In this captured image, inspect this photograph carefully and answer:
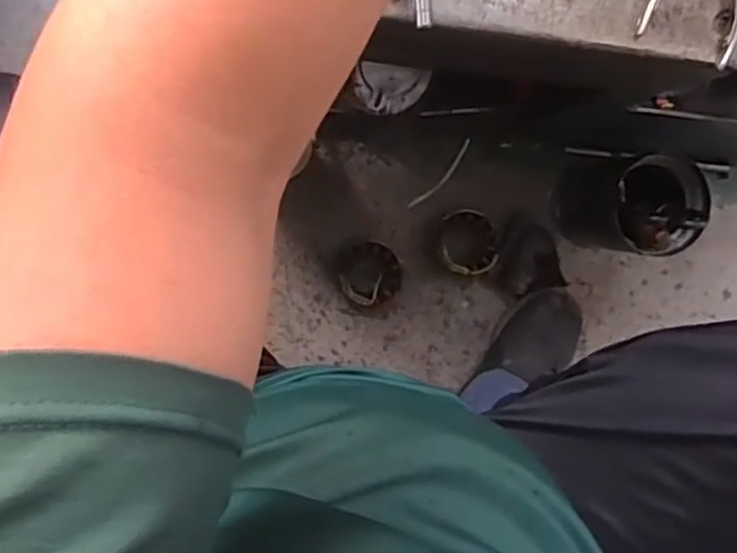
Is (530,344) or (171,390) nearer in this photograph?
(171,390)

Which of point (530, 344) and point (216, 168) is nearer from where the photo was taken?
point (216, 168)

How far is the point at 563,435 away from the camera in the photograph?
0.522m

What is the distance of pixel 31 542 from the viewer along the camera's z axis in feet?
0.531

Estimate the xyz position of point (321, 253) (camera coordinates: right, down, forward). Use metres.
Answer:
(-0.063, -0.030, 0.901)

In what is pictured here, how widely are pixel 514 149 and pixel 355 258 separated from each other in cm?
25.9

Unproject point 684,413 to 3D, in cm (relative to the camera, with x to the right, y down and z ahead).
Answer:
(22.6, 9.8, 48.8)

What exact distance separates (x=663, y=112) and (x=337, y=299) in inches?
17.73

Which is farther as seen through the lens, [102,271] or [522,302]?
[522,302]

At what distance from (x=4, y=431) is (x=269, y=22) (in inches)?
4.77

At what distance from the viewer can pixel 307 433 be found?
0.418 meters

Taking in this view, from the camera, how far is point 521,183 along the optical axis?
0.921 meters

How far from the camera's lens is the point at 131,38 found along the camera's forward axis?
0.546ft

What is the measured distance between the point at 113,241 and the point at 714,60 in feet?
1.522

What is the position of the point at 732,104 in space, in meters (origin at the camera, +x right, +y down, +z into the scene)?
(0.380, -0.179, 0.711)

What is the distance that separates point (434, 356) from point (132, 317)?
30.77 inches

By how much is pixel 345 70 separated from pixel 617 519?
42.6 centimetres

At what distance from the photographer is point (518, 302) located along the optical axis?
36.33 inches

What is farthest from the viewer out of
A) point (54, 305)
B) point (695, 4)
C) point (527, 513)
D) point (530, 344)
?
point (530, 344)

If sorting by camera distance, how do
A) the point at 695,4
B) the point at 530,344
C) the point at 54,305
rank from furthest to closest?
the point at 530,344
the point at 695,4
the point at 54,305

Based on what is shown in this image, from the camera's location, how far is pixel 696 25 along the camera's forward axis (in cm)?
48.1

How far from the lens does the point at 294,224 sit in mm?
885

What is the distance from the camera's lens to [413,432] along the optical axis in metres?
0.427
